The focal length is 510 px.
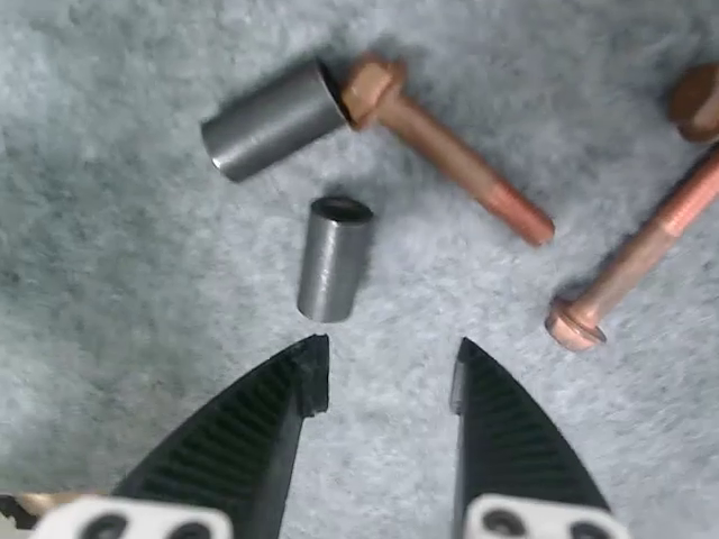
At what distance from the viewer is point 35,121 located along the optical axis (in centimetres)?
13.6

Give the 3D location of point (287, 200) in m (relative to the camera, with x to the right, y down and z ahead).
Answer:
(-0.025, -0.021, 0.150)

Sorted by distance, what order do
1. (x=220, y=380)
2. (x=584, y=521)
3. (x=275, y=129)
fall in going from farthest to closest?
(x=220, y=380), (x=275, y=129), (x=584, y=521)

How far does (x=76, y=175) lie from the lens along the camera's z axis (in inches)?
5.69

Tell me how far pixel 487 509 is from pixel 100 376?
15.6 cm

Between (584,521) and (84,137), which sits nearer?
(584,521)

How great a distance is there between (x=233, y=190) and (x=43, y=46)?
57 millimetres

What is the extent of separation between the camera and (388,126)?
12.8cm

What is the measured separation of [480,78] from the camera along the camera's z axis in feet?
0.440

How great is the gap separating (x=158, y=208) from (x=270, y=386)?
7.3 centimetres

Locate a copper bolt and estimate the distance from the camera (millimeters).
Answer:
(444, 146), 133 millimeters

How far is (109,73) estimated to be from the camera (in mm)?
131

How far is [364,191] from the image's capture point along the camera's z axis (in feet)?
0.491

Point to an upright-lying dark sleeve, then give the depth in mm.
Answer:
(333, 256), 142 mm

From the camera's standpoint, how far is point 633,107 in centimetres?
13.9

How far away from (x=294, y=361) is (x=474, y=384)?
0.135 feet

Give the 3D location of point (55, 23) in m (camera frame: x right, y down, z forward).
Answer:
(-0.078, -0.061, 0.124)

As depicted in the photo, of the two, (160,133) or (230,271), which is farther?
(230,271)

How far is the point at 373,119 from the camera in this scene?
0.412 ft
